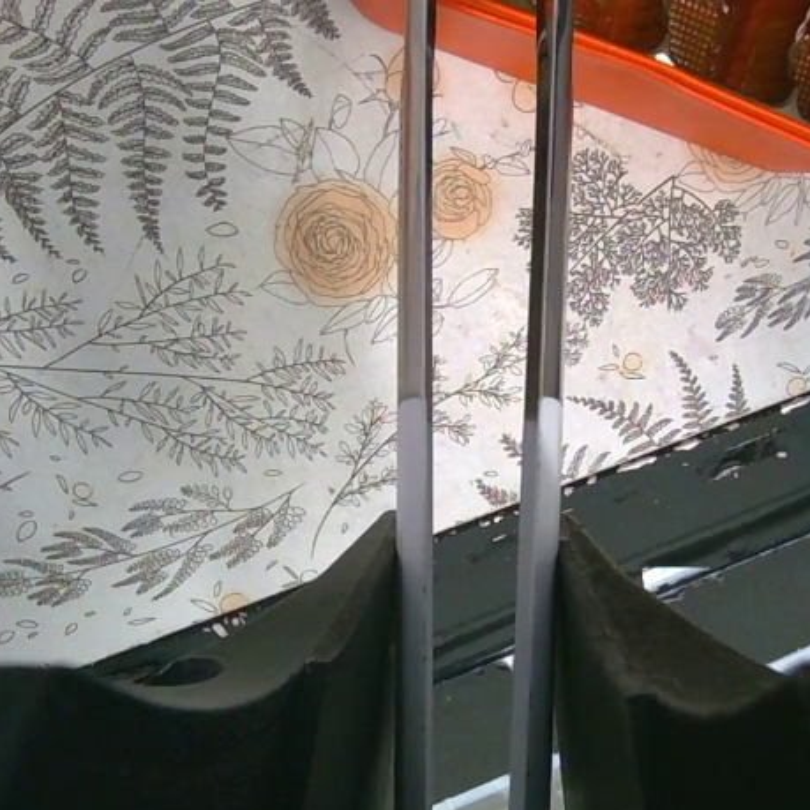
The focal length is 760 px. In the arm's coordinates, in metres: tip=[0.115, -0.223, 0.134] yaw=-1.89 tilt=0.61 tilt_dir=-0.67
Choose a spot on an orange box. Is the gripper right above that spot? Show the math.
Orange box: at (625, 80)
Going straight down, the gripper lands at: (396, 376)
Error right in the picture ≈ 0.063 m
Error up in the picture ≈ 0.093 m
Picture right, in the arm's axes = (cos(yaw), sin(yaw)) = (cos(-1.89), sin(-1.89)) = (-0.314, -0.949)
Picture up, in the arm's axes = (-sin(yaw), cos(yaw)) = (0.949, -0.314)
Move = error right × picture right + error up × picture up = 0.063 × (-0.314, -0.949) + 0.093 × (0.949, -0.314) = (0.068, -0.089) m
Goal = tip + move = (0.115, -0.223) + (0.068, -0.089) = (0.183, -0.312) m
Length of the move = √(0.068² + (-0.089)²) = 0.112 m
Lined up (within 0.02 m)? 0.112 ≥ 0.02, so no
